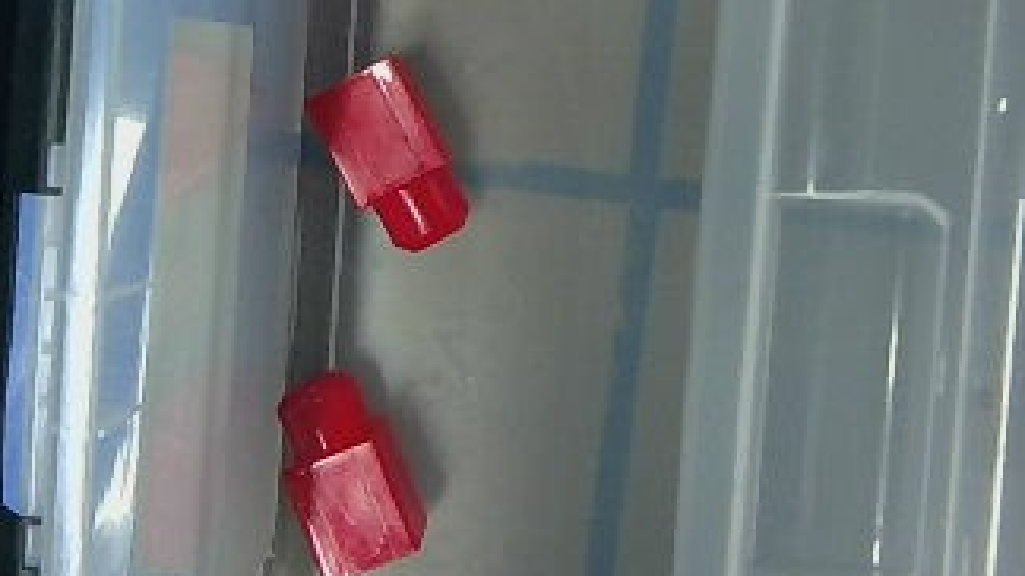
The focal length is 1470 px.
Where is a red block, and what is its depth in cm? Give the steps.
Location: (352, 492)
Endpoints: (306, 384), (382, 565)
Size in the image = √((382 − 306)² + (565 − 384)²) = 196 px
True size ≈ 5.8 cm
Depth = focal length × true size / size in the image = 1470 × 5.8 / 196 = 43.5 cm
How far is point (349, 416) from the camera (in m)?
0.445
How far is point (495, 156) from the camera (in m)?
0.468
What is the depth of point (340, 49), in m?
0.466
